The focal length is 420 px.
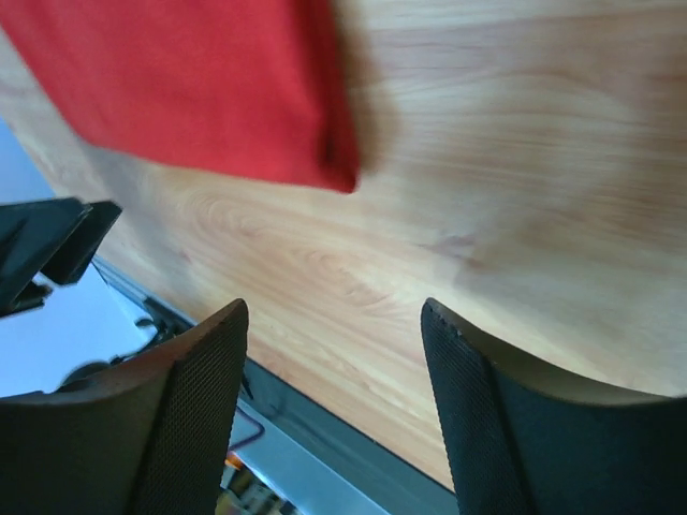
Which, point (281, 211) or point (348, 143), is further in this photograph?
point (281, 211)

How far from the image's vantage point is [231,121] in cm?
15.5

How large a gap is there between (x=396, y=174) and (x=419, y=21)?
1.90 inches

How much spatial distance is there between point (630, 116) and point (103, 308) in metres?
0.791

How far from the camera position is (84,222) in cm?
31.0

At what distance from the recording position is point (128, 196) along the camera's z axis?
358 millimetres

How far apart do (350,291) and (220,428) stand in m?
0.103

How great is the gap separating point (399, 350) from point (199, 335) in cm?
12.1

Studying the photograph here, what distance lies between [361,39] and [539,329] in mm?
109

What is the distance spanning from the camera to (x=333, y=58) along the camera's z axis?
4.89 inches

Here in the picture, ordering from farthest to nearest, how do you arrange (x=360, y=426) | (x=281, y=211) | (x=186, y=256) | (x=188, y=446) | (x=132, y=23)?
(x=186, y=256), (x=360, y=426), (x=281, y=211), (x=132, y=23), (x=188, y=446)

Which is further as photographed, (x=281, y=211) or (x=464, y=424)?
(x=281, y=211)

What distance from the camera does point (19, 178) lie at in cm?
56.7

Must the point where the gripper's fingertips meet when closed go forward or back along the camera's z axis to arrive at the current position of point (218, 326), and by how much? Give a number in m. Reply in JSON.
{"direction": "back", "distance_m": 0.032}

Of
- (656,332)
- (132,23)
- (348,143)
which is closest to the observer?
(656,332)

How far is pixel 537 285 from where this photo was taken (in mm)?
129

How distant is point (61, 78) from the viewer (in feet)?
0.792

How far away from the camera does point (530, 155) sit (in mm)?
107

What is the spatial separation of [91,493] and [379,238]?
12.6cm

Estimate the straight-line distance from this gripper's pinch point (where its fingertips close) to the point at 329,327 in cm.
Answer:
9.9

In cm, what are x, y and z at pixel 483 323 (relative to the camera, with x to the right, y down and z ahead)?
(5.4, 2.5, 15.6)

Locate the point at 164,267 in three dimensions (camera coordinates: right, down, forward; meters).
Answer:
(-0.173, 0.012, 0.412)

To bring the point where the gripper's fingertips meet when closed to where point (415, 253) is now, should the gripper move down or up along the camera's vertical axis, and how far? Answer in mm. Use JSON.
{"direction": "up", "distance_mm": 21}

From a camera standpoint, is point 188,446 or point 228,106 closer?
point 188,446

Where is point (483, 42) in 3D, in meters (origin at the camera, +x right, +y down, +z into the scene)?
(0.035, -0.051, 0.098)

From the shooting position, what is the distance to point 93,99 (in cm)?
22.8

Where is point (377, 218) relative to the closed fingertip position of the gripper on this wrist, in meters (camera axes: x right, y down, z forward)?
(0.016, -0.035, 0.012)
